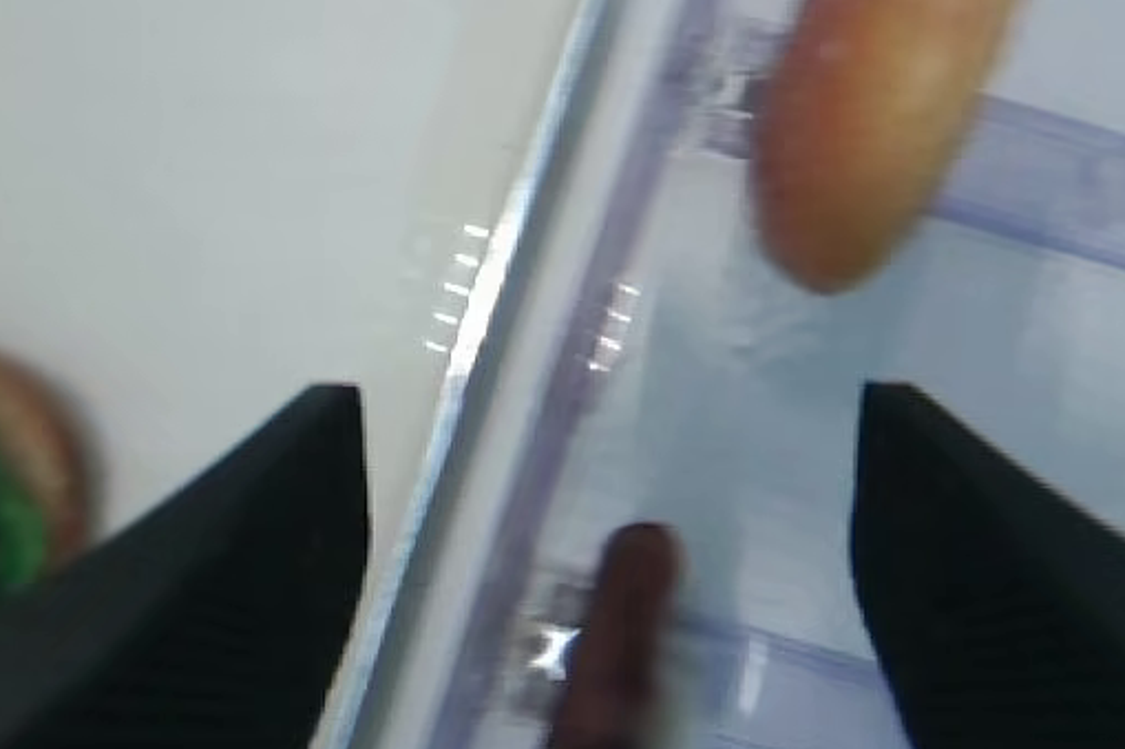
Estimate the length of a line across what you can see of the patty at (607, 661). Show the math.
Physical size ≈ 2.3 cm
Edge pixels: (568, 654), (661, 671)
Size in pixels = sqrt((661 - 568)^2 + (671 - 654)^2) = 95 px
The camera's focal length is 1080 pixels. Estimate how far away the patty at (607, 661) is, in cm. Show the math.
Distance from the camera = focal length * physical size / size in pixels = 1080 * 2.3 / 95 = 26.1 cm
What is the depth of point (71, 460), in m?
0.267
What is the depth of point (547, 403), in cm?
26.8
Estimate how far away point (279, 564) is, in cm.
9.2
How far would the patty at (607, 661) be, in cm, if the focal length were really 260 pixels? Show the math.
Distance from the camera = focal length * physical size / size in pixels = 260 * 2.3 / 95 = 6.3 cm
